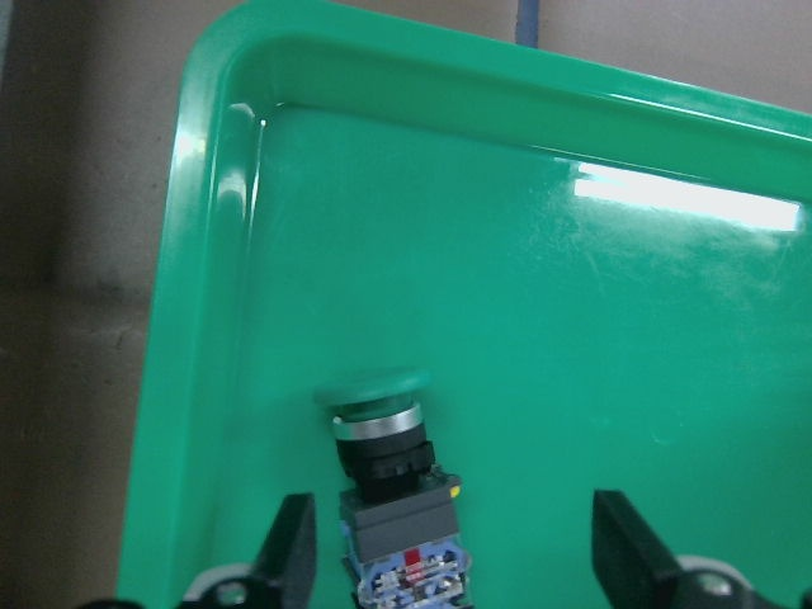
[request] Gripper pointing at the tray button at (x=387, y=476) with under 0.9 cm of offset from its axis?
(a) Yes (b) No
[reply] (b)
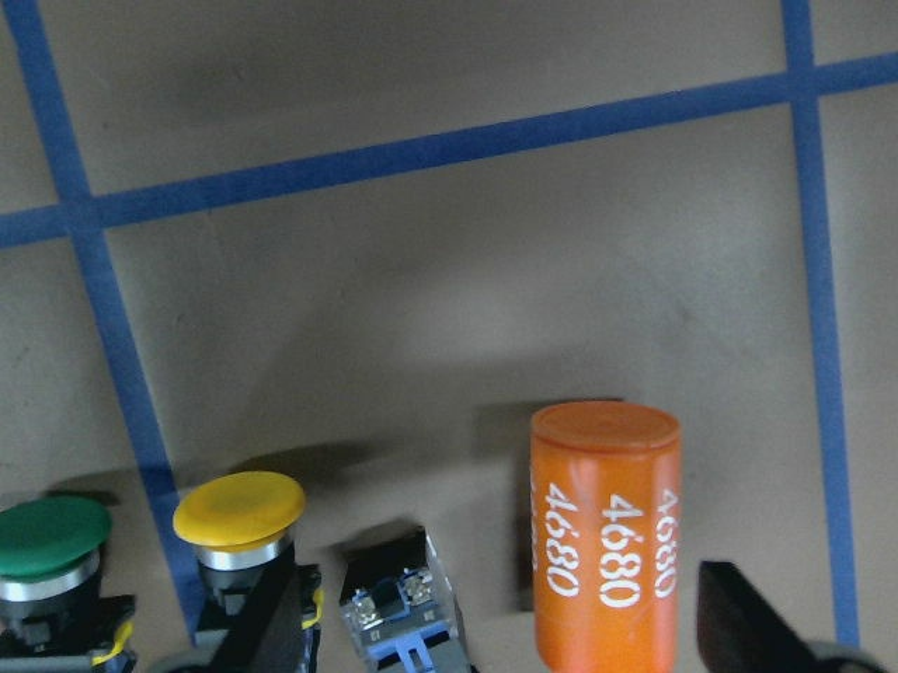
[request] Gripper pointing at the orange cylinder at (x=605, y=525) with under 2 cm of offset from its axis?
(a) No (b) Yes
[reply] (a)
